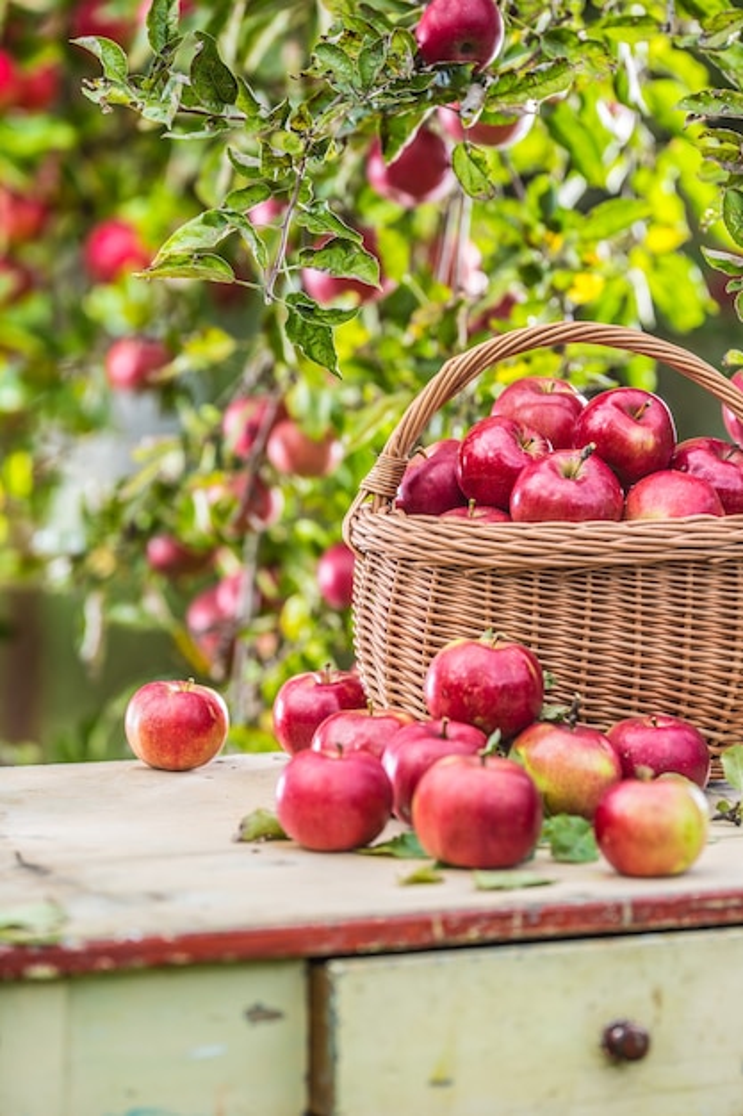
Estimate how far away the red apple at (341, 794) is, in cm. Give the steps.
Endpoints: (275, 800), (392, 800)
Actual span ≈ 7.0 cm
Span in pixels = 392 − 275 = 117 px
Focal length ≈ 3730 px
Distance from the camera = focal length × actual span / span in pixels = 3730 × 7.0 / 117 = 223.2 cm
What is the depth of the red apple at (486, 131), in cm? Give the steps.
Endpoints: (438, 120), (534, 119)
Actual span ≈ 7.4 cm
Span in pixels = √((534 − 438)² + (120 − 119)²) = 96 px
Distance from the camera = focal length × actual span / span in pixels = 3730 × 7.4 / 96 = 287.5 cm
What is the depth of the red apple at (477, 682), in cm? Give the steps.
Endpoints: (424, 688), (543, 688)
Actual span ≈ 7.6 cm
Span in pixels = 543 − 424 = 119 px
Distance from the camera = focal length × actual span / span in pixels = 3730 × 7.6 / 119 = 238.2 cm
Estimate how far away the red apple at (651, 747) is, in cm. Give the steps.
Endpoints: (607, 738), (709, 752)
Actual span ≈ 6.5 cm
Span in pixels = √((709 − 607)² + (752 − 738)²) = 103 px
Distance from the camera = focal length × actual span / span in pixels = 3730 × 6.5 / 103 = 235.4 cm
